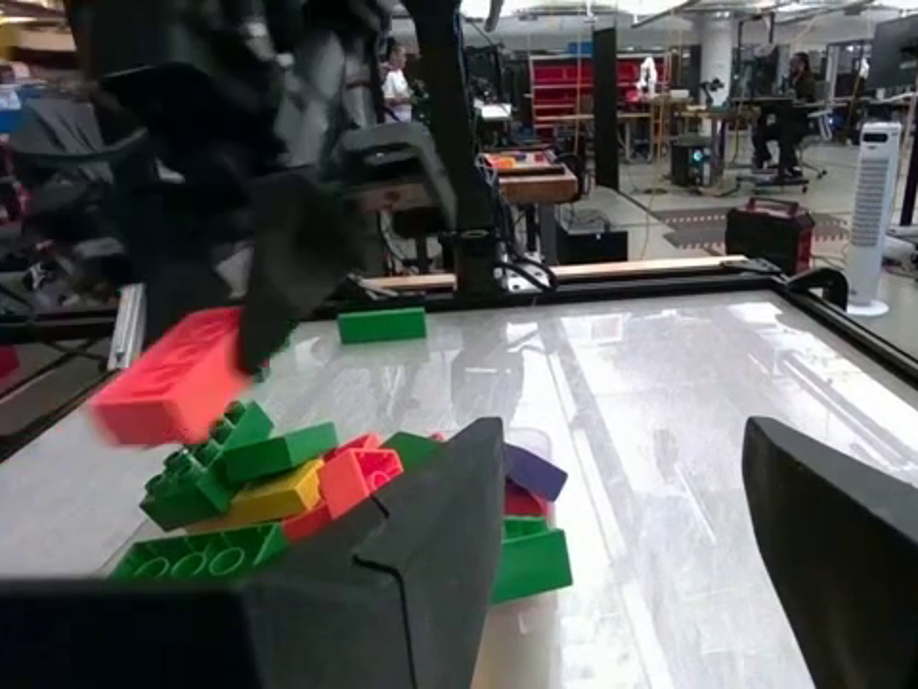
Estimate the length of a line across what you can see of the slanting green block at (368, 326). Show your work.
Real span ~ 8.8 cm
Edges: (339, 329), (423, 322)
Apparent span = sqrt((423 - 339)**2 + (329 - 322)**2) = 84 px
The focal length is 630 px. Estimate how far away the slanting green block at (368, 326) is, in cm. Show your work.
Distance = focal length * real span / apparent span = 630 * 8.8 / 84 = 66.0 cm
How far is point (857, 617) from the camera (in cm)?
7.3
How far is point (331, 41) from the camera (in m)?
0.33
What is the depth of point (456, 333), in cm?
69.4
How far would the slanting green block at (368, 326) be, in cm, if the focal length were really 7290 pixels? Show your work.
Distance = focal length * real span / apparent span = 7290 * 8.8 / 84 = 763.7 cm
